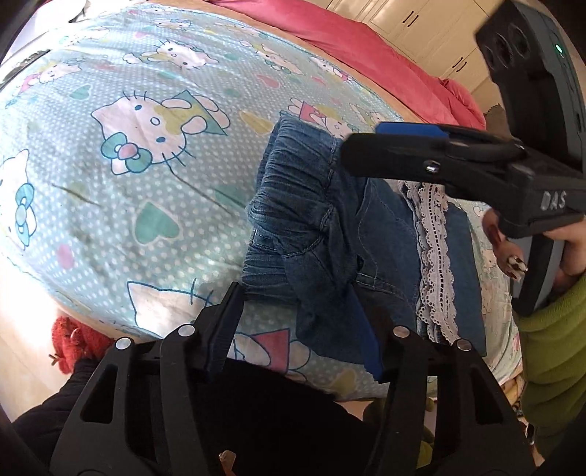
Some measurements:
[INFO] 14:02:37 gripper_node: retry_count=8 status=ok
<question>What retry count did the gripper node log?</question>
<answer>8 retries</answer>
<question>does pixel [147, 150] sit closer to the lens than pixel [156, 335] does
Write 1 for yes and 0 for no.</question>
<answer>0</answer>
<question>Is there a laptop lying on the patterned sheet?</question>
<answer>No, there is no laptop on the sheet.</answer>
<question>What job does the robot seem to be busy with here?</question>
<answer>folding clothes</answer>
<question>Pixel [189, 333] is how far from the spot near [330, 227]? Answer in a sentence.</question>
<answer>The estimated distance from pixel [189, 333] to the spot near [330, 227] is 7.7cm.</answer>
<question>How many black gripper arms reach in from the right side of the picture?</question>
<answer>one</answer>
